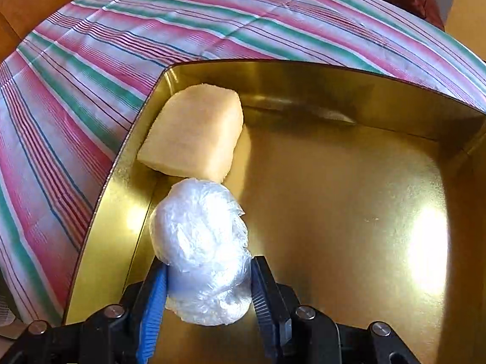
Would lifting the gold tray at pixel (378,194) straight up in the picture leave it on the right side of the image?
=> yes
Which image half, left or right, should the arm drop a lid in so it is on the other side from the part of the gold tray at pixel (378,194)?
=> left
